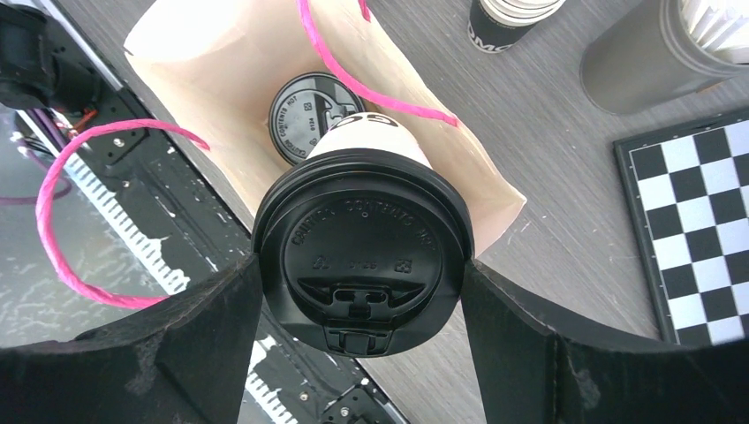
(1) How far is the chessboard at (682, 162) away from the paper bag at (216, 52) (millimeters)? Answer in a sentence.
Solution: That's roughly 498 millimetres.
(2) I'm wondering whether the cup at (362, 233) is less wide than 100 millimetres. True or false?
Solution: true
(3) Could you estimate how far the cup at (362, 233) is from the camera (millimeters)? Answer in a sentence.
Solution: It's roughly 132 millimetres from the lens.
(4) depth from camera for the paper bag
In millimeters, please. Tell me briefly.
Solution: 253 millimetres or so.
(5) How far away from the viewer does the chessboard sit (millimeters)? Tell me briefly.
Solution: About 435 millimetres.
